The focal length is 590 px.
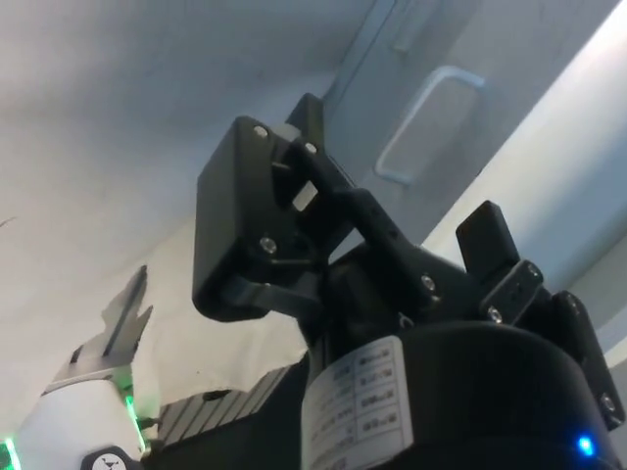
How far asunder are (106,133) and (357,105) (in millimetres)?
224

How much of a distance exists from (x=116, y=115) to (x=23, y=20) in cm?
10.6

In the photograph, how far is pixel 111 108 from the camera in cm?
46.5

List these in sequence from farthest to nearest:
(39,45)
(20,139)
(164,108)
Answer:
1. (164,108)
2. (20,139)
3. (39,45)

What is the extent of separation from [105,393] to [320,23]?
0.499 meters

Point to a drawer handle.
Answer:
(409, 117)

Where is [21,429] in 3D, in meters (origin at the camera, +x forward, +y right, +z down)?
(0.669, -0.328, 0.205)

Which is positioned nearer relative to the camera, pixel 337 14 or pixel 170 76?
pixel 170 76

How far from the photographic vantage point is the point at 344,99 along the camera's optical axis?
569mm

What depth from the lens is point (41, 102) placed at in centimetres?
42.9

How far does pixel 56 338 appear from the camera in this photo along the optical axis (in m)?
0.634

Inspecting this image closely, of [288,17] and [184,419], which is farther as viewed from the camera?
[184,419]

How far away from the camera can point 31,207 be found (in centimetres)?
49.4

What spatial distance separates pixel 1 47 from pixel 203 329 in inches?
19.60

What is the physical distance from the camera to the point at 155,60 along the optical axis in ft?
1.492

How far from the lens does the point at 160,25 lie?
0.436 m

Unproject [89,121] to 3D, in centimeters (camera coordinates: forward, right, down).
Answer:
(46.3, -17.4, -9.6)

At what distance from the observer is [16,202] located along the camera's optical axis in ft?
1.582
